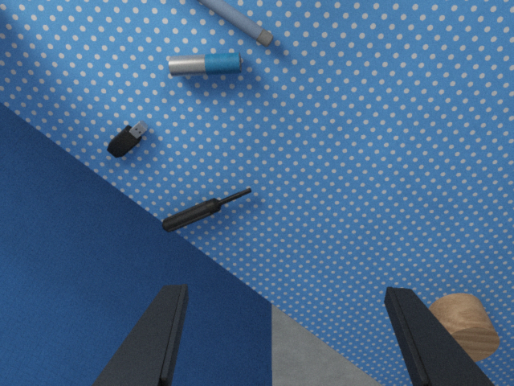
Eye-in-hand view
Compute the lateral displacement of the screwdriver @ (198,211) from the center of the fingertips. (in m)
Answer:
Left: 0.061 m
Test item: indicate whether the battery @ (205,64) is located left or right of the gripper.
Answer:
Left
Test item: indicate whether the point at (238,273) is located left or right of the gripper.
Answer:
Left
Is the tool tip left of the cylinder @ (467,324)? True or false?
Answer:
True
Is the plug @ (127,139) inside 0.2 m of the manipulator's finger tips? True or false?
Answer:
False
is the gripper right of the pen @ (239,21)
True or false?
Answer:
True
